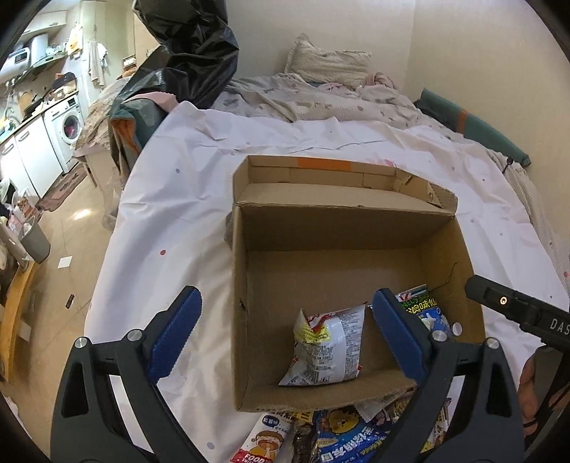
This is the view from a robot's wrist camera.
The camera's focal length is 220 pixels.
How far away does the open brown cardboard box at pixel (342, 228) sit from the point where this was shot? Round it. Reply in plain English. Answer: Close to 24 cm.
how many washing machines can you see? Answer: There is one washing machine, in the background at the left.
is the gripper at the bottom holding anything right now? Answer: No, its fingers are open with nothing gripped between them.
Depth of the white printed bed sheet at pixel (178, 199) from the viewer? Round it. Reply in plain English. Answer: About 35 cm.
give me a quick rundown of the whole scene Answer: An open cardboard box with a few packaged items in it sits on a white sheet, with more colorful snack-like packages in front of it. Behind it are rumpled bedding, a pillow and a black plastic bag. A kitchen area with a washing machine is visible at the back left, and blue-and-black gripper fingers reach in from the bottom, with part of another gripper and a hand at the right.
